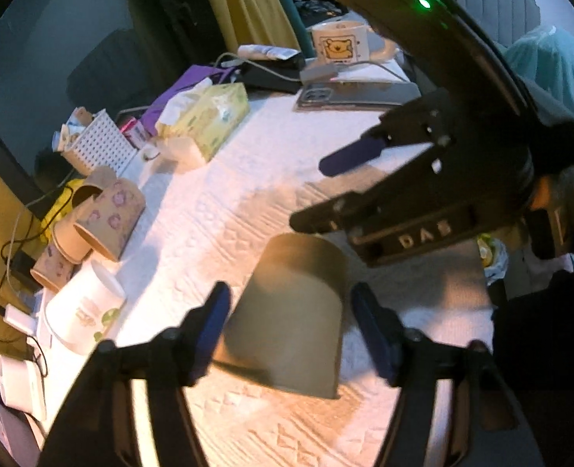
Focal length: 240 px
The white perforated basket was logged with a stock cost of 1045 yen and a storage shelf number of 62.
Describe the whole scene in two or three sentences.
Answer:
A tan cup sits on a pale tabletop between two dark, ridged gripper fingers, with a black robotic gripper reaching in from the right. Several cups, a white perforated basket and other household items are gathered along the left and far sides of the table.
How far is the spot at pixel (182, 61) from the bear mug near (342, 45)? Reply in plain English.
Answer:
That's roughly 31.7 in.
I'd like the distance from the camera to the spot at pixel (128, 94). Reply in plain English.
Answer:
Approximately 24.0 in.
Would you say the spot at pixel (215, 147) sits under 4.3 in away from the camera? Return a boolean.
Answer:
false
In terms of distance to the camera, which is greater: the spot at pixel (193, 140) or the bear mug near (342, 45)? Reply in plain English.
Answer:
The bear mug near (342, 45) is the farther one.
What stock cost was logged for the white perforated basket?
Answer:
The white perforated basket was logged with a stock cost of 1045 yen.
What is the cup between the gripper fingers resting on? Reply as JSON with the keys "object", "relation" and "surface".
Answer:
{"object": "cup", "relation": "on", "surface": "table"}
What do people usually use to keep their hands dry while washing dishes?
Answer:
Rubber gloves
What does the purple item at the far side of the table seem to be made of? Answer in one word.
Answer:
Fabric
